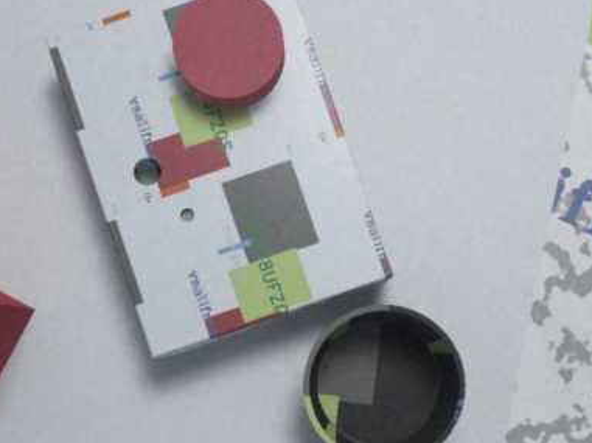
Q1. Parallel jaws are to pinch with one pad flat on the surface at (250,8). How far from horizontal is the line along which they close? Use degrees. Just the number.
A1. 90

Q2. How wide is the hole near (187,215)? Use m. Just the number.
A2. 0.005

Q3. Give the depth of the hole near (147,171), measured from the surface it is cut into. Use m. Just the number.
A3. 0.014

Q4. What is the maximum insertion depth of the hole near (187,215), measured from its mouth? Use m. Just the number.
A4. 0.005

